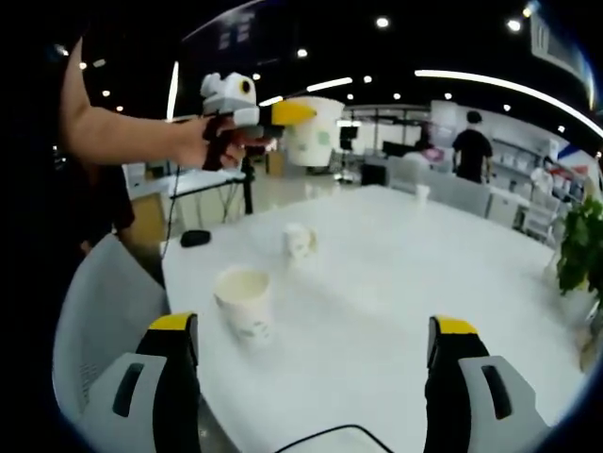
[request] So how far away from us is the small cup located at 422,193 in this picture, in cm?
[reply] 96.2
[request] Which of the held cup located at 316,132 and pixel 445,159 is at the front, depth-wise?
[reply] held cup located at 316,132
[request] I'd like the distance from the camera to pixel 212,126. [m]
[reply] 0.227
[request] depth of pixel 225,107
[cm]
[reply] 23.0
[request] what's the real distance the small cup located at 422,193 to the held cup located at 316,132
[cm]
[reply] 97.4
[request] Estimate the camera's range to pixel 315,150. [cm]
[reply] 22.7
